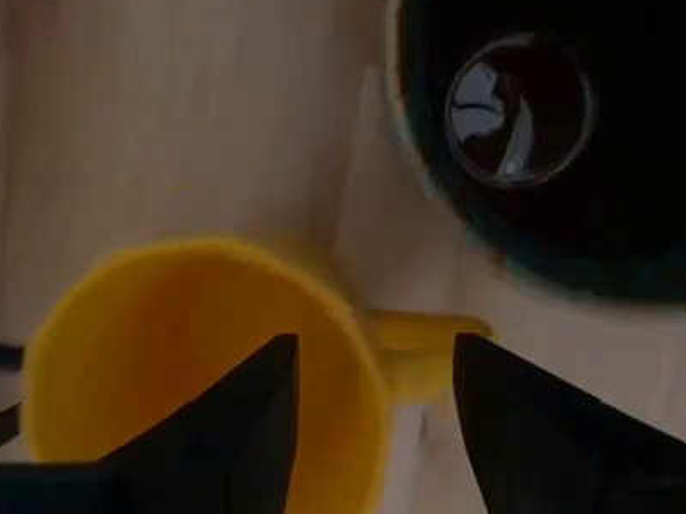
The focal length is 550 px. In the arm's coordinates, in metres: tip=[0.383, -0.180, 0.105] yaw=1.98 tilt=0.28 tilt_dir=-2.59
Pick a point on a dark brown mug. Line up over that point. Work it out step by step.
Dark brown mug: at (637, 108)
Going straight down, the gripper lands at: (380, 338)
Gap right in the image: about 0.082 m
Gap up in the image: about 0.064 m
Image right, in the arm's axes = (cos(yaw), sin(yaw)) = (cos(1.98), sin(1.98)) = (-0.398, 0.917)
Image up, in the arm's axes = (-sin(yaw), cos(yaw)) = (-0.917, -0.398)
Move = gap right * image right + gap up * image up = 0.082 * (-0.398, 0.917) + 0.064 * (-0.917, -0.398) = (-0.091, 0.050) m
New position = tip + move = (0.383, -0.180) + (-0.091, 0.050) = (0.292, -0.130) m
Distance to move = sqrt((-0.091)^2 + 0.050^2) = 0.104 m
Lined up already (within 0.02 m)? 0.104 >= 0.02, so no
